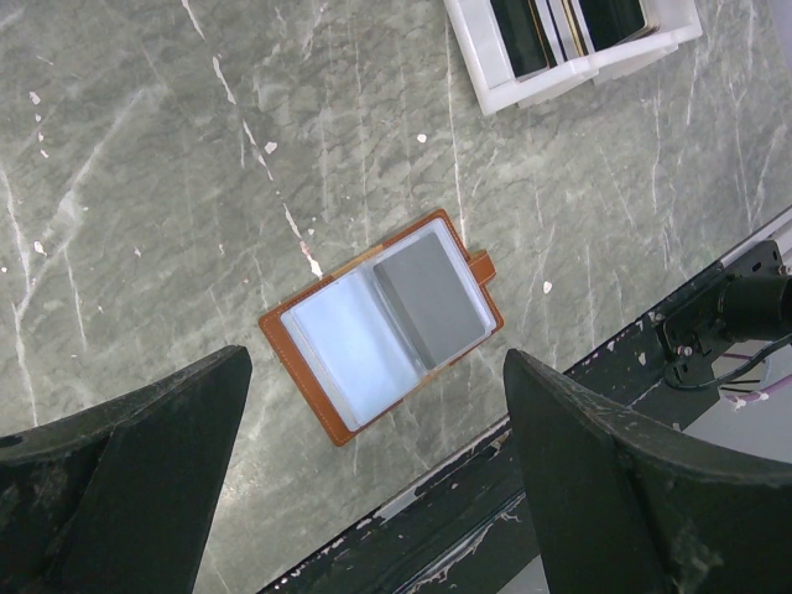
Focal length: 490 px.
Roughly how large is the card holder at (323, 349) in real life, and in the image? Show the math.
Actual span ≈ 17.0 cm
Edges: (296, 384), (491, 259)
Span in the image = √((491 - 296)² + (384 - 259)²) = 232 px
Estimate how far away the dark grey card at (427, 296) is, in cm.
35.9
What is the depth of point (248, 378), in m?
0.16
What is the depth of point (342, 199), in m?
0.34
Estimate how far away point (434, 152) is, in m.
0.36
